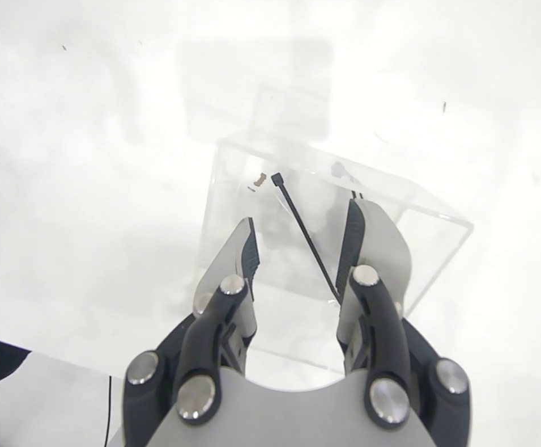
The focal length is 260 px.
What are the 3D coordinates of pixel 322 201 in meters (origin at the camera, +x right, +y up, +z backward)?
(0.028, 0.012, -0.129)

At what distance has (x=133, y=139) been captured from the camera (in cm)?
13.0

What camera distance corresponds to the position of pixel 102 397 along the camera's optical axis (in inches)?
56.77

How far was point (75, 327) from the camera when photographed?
202 mm

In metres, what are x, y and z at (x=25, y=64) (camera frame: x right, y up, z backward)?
(-0.108, 0.071, -0.122)

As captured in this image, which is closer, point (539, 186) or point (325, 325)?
point (539, 186)

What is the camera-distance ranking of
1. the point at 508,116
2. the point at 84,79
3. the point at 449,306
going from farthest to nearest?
the point at 449,306 > the point at 84,79 > the point at 508,116

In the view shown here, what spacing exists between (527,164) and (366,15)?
3.88 inches

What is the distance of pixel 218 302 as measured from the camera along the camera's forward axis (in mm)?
82

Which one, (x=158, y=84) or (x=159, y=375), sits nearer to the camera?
(x=159, y=375)

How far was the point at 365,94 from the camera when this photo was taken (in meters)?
0.104

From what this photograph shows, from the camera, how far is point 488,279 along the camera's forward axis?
135 millimetres

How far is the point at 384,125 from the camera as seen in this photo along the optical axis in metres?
0.109

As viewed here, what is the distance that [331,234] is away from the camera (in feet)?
0.450

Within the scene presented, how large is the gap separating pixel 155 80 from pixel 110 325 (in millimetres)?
172

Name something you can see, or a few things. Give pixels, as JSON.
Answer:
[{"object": "clear box", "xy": [421, 257]}, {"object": "black zip tie", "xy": [302, 225]}]

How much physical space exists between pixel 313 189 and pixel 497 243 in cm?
10.4

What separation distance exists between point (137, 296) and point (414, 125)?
193 millimetres
